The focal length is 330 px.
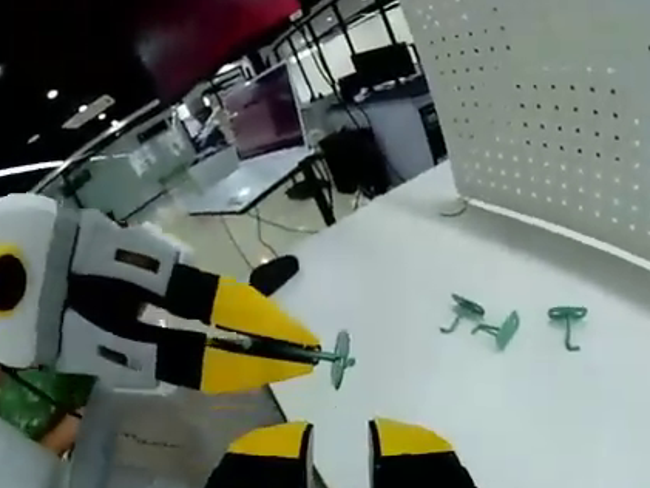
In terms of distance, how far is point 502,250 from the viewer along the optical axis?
0.40 metres

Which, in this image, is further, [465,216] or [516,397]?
[465,216]

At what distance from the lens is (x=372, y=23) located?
399.0 cm

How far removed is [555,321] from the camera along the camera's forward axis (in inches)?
10.54

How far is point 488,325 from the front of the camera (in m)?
0.31

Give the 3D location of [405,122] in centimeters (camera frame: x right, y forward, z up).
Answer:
(57.1, 221.2, 89.0)

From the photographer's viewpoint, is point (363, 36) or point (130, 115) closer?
point (363, 36)

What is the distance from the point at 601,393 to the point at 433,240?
1.097 feet

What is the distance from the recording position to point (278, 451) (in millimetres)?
77

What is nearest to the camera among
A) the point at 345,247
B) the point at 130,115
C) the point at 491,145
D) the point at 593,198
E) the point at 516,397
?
the point at 516,397

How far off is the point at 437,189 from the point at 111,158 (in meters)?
6.32

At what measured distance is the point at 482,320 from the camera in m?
0.32

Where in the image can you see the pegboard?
(644,118)

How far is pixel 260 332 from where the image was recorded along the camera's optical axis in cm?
12.6

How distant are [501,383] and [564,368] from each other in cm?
6.5

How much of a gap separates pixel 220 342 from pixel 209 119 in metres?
5.48

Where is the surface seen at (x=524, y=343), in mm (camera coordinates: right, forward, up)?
(196, 267, -95)

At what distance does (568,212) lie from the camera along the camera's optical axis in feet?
1.13
